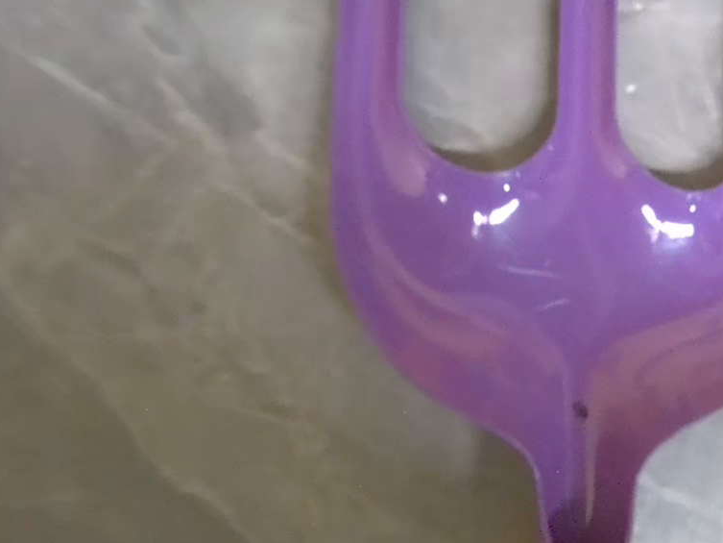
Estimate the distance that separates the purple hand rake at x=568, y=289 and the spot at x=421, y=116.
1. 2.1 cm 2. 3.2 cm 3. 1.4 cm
2
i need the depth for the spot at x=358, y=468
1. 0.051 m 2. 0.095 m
2
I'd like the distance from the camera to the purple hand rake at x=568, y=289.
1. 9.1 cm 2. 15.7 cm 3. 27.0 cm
1
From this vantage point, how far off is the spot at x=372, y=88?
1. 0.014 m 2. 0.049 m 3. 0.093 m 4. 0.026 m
3
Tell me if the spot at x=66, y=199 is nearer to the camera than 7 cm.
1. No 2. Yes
1
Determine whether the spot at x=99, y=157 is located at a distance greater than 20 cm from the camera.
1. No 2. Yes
1
